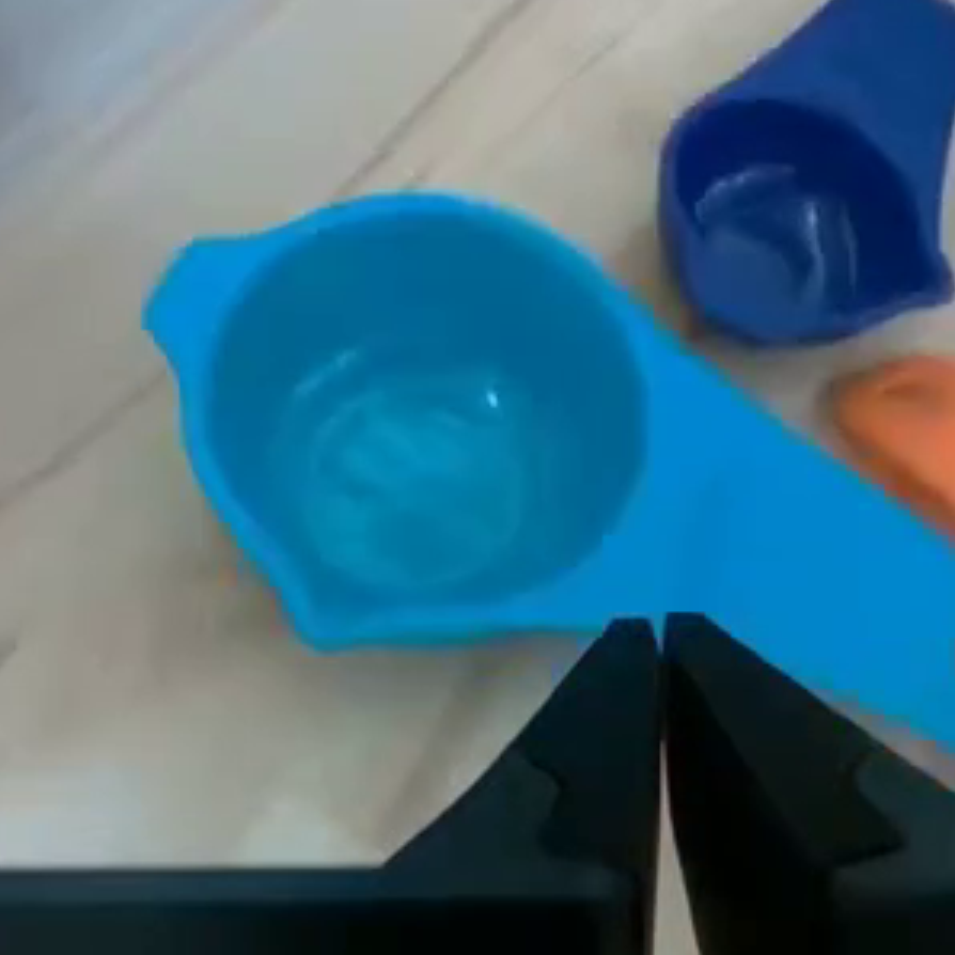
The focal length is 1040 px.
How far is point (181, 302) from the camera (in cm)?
14.2
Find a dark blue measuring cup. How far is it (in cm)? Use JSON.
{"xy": [802, 161], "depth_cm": 19.2}
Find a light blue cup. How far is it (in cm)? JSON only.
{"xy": [491, 469], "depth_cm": 16.9}
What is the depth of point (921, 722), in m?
0.157
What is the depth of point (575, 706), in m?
0.082
